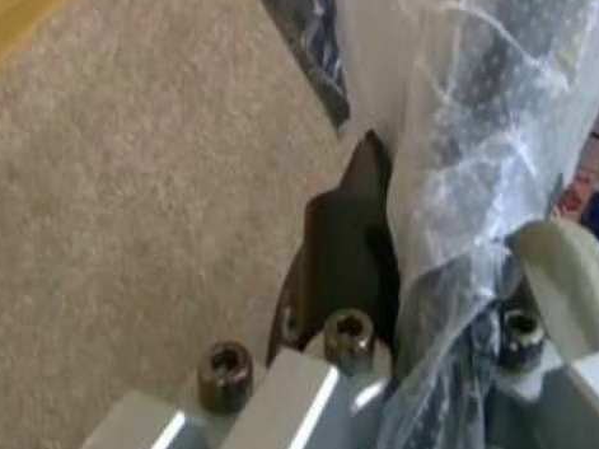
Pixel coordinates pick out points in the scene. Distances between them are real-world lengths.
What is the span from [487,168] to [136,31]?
43.2 cm

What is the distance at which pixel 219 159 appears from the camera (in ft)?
1.577

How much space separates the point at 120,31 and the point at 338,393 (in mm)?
439

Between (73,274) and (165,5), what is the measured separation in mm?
178

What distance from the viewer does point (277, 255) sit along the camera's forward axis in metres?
0.475

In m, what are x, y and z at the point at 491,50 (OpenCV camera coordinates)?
(0.031, -0.021, 0.098)

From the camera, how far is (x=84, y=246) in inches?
17.11

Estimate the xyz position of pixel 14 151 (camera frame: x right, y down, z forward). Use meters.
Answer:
(-0.196, -0.038, 0.436)

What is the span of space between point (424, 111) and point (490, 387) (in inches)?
1.36

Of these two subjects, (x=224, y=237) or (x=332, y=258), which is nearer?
(x=332, y=258)

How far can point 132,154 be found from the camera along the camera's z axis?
46.1 centimetres

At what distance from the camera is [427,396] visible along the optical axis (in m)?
0.092

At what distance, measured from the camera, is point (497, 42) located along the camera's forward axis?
99 millimetres

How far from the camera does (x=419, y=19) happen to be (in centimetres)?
10.3

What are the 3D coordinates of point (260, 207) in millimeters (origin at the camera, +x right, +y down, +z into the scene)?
(-30, -10, 481)

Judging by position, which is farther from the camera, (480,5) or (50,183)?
(50,183)

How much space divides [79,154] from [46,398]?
0.128 meters

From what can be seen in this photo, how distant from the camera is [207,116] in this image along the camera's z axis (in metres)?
0.487

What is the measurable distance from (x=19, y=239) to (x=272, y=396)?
1.254 ft

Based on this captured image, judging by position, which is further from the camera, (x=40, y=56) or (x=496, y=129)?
(x=40, y=56)

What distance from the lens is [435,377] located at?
0.093m
